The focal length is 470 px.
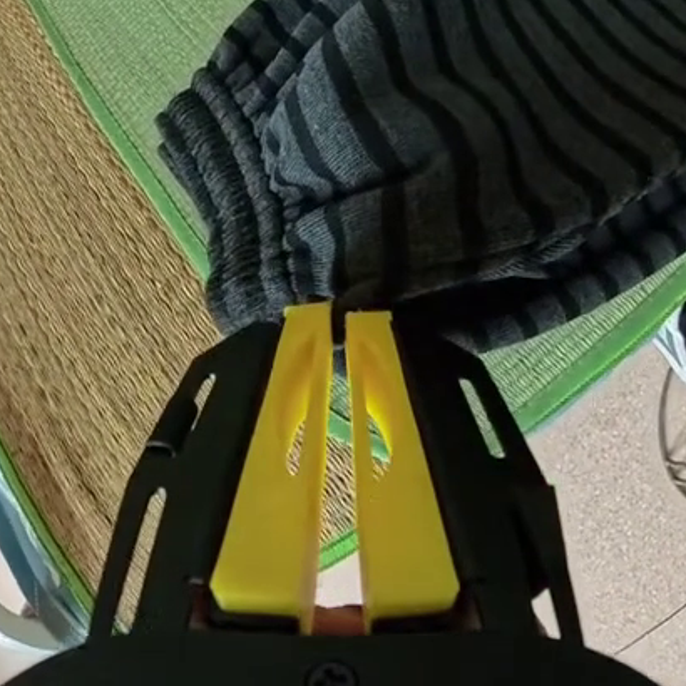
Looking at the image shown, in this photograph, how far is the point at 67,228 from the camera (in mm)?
306

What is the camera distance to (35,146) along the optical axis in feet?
1.015

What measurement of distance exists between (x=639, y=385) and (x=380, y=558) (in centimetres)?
85.0

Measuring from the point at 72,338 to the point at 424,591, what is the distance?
0.322 m

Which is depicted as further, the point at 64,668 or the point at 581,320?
the point at 581,320

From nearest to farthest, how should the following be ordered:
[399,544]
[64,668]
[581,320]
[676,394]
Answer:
[64,668]
[399,544]
[581,320]
[676,394]

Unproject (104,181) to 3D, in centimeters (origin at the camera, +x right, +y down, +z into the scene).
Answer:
(-17.0, -11.5, 29.8)

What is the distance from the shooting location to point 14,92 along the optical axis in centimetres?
31.2

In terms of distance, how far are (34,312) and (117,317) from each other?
8.4 cm

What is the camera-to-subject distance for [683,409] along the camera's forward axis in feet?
2.382

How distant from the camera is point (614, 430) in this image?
753mm

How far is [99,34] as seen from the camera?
295 mm

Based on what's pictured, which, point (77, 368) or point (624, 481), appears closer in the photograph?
point (77, 368)

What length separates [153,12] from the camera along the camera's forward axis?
28.7 centimetres

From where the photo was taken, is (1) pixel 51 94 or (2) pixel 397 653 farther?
(1) pixel 51 94

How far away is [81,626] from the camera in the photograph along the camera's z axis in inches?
12.05

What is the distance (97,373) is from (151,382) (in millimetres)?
46

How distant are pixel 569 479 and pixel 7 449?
32.74 inches

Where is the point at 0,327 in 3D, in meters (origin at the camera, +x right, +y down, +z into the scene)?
(-0.276, -0.011, 0.320)

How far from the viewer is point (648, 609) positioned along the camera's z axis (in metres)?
0.752

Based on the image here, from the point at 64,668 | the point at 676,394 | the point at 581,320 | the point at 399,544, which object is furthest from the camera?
the point at 676,394

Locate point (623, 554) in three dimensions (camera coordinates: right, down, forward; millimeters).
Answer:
(539, 409, 761)

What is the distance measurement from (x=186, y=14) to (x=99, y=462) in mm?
334
